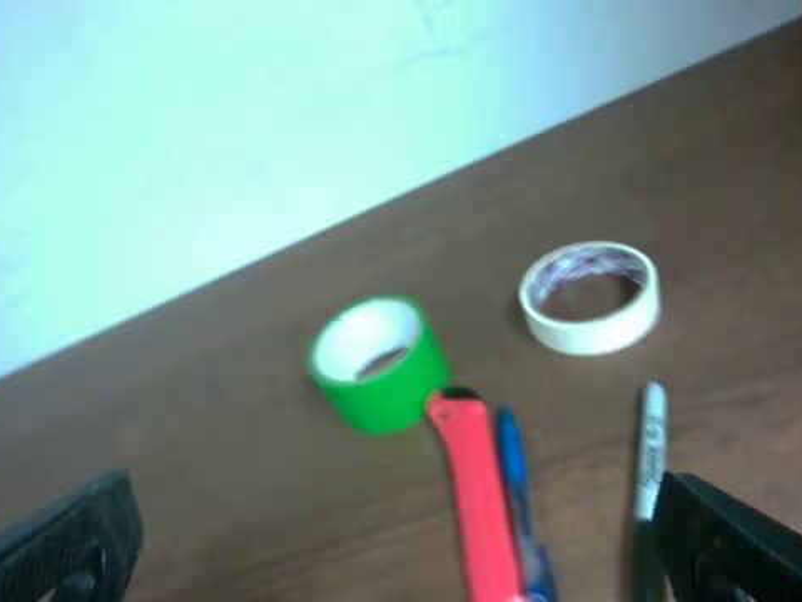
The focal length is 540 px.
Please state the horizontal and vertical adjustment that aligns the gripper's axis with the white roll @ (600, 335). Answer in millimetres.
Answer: Right 127 mm, then down 95 mm.
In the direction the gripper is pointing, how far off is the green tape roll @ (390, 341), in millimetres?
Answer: 299 mm.
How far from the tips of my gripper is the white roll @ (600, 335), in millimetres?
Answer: 285 mm.
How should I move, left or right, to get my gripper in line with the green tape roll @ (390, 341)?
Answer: Left.
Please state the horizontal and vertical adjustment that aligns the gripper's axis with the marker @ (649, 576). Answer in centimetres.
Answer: Right 11.1 cm, then down 14.2 cm.
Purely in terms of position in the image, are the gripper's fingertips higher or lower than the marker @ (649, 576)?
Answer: Higher.
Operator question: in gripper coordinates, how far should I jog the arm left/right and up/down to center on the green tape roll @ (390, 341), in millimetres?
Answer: Left 11 mm, then down 135 mm.
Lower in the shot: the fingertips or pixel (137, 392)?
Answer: The fingertips.
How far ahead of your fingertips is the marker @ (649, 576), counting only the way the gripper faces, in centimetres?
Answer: 9.7 cm.
